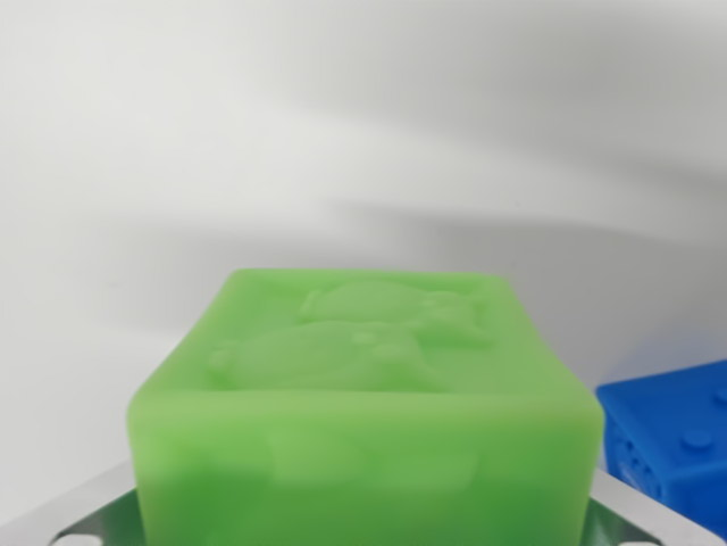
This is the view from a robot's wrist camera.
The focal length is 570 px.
Q1. i need the depth for point (504, 162)
A1. The distance between the camera and point (504, 162) comes out to 0.180 m.

Q2. Okay, point (606, 496) versus point (101, 431): which one's closer to the camera?
A2. Out of point (606, 496) and point (101, 431), closest to the camera is point (606, 496).

Q3. Say the depth of point (2, 107).
A3. The camera is separated from point (2, 107) by 0.176 m.

Q4. For this image, determine the depth of point (80, 295).
A4. The camera is separated from point (80, 295) by 0.193 m.

Q5. For this image, determine the depth of point (708, 441).
A5. Looking through the camera, point (708, 441) is about 0.165 m away.

Q6. what's the real distance point (504, 162) to point (2, 107)
A6. Measured point to point, point (504, 162) and point (2, 107) are 0.155 m apart.

Q7. What's the camera's distance to point (231, 114)?
A7. From the lens, point (231, 114) is about 0.176 m away.

Q8. How much distance lies between point (80, 295) and point (708, 441), point to point?
A8. Straight-line distance, point (80, 295) to point (708, 441): 0.199 m.

